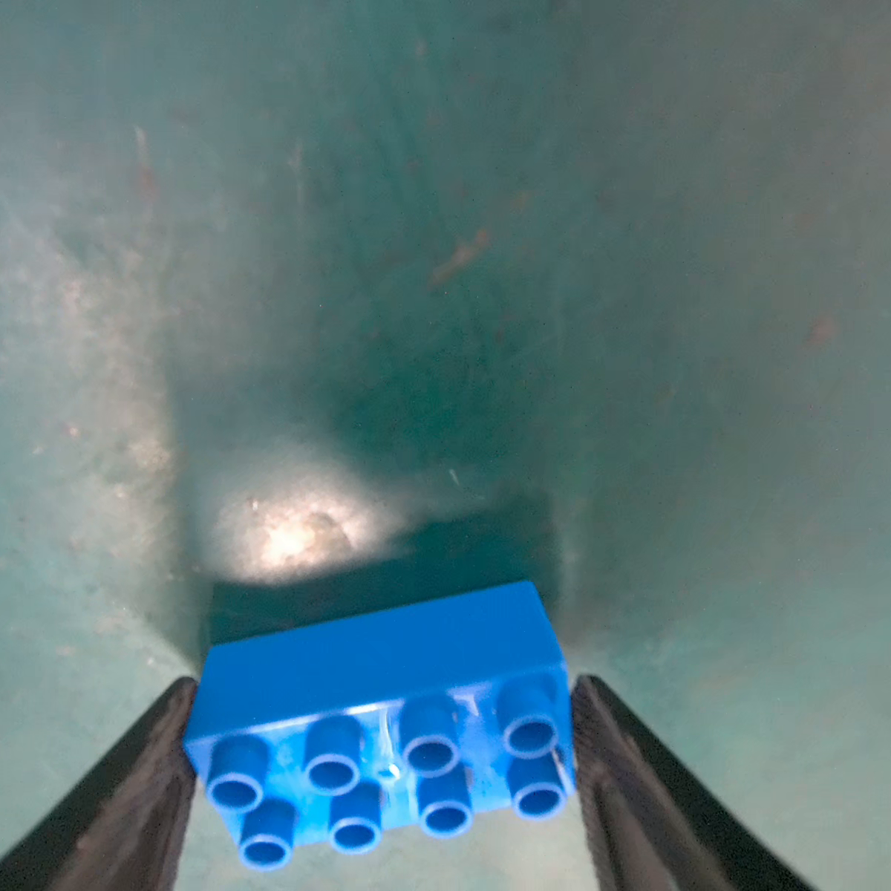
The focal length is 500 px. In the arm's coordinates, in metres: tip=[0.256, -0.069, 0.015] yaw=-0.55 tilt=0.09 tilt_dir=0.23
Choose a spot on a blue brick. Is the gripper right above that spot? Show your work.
Blue brick: pixel (376, 725)
Where the gripper would land: (386, 717)
Gap right in the picture: about -0.003 m
Gap up in the picture: about 0.016 m
Picture right, in the arm's axes = (cos(yaw), sin(yaw)) = (cos(-0.55), sin(-0.55)) = (0.853, -0.523)
Picture up, in the arm's axes = (-sin(yaw), cos(yaw)) = (0.523, 0.853)
Move = gap right * picture right + gap up * picture up = -0.003 * (0.853, -0.523) + 0.016 * (0.523, 0.853) = (0.006, 0.015) m
Goal = tip + move = (0.256, -0.069) + (0.006, 0.015) = (0.262, -0.054) m
Distance to move = sqrt(0.006^2 + 0.015^2) = 0.016 m
Lined up (within 0.02 m)? 0.016 < 0.02, so yes
